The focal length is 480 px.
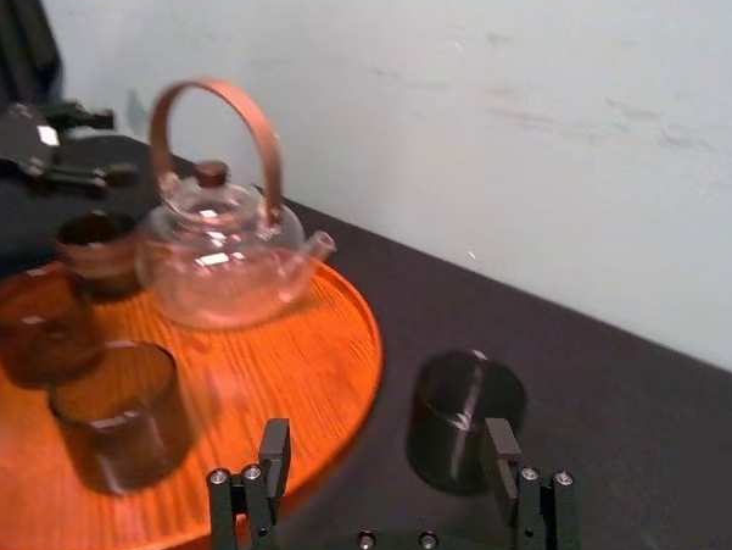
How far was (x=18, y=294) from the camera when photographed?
35.5 centimetres

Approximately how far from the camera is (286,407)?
331 mm

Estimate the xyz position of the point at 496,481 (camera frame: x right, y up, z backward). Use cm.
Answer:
(4.3, -6.8, -15.6)

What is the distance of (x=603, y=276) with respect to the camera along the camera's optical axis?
1.472 feet

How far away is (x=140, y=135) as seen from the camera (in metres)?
0.87

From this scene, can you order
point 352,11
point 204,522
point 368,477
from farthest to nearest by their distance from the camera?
point 352,11
point 368,477
point 204,522

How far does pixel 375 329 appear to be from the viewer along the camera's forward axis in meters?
0.39

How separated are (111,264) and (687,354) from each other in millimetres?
512

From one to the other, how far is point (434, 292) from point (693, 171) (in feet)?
0.78

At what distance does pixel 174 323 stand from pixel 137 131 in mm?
604

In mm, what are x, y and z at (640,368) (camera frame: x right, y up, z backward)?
(226, -78, -389)

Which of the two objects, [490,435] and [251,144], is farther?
[251,144]

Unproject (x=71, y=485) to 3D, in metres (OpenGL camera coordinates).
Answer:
(-0.169, -0.121, -0.271)

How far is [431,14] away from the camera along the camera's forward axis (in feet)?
1.47

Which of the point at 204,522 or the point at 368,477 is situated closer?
the point at 204,522

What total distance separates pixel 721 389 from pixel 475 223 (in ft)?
0.85

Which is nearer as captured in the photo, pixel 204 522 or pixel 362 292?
pixel 204 522

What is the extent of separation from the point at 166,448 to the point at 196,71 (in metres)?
0.59

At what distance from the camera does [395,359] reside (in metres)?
0.39

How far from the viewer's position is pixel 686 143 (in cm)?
36.9

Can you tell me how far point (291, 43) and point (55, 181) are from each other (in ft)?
1.03

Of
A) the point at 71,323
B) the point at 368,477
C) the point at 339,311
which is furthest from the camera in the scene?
the point at 339,311

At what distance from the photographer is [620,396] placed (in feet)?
1.18
